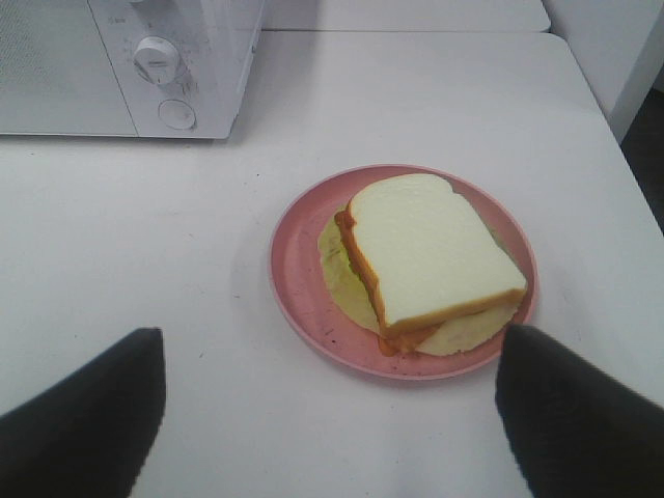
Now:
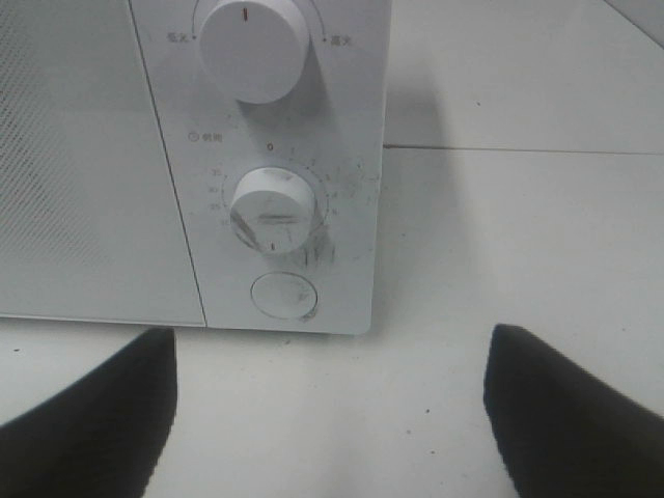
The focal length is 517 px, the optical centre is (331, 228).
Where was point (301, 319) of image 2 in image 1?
[189, 129]
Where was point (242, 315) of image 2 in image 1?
[156, 128]
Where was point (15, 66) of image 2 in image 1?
out of view
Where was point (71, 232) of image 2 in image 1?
[54, 78]
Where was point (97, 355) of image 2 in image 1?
[78, 154]
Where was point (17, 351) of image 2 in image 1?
[32, 154]
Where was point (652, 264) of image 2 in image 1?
[419, 102]
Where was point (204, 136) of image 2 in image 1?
[116, 20]
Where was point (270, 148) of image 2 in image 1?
[150, 26]
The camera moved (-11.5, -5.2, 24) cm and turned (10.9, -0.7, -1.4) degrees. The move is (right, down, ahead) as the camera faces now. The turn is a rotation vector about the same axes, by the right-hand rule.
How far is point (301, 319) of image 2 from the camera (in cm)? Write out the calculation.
Same point in image 1: (189, 129)
Lens distortion: small
Without the rotation = (189, 129) rotated by (-10.9, 0.7, 1.4) degrees = (200, 225)
Parallax in x = 200 - 301 = -101 px
Pixels from centre = 200 - 331 = -131 px
Depth = (focal length * move right - pixels from centre * move ahead) / parallax = (517 * (-11.5) - (-131) * 24) / (-101) = (-5945.5 - (-3144)) / (-101) = -2801.5 / (-101) = 27.7 cm
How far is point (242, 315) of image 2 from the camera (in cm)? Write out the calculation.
Same point in image 1: (156, 128)
Lens distortion: small
Without the rotation = (156, 128) rotated by (-10.9, 0.7, 1.4) degrees = (168, 224)
Parallax in y = 224 - 315 = -91 px
Pixels from centre = 224 - 228 = -4 px
Depth = (focal length * move down - pixels from centre * move ahead) / parallax = (517 * (-5.2) - (-4) * 24) / (-91) = (-2688.4 - (-96)) / (-91) = -2592.4 / (-91) = 28.5 cm
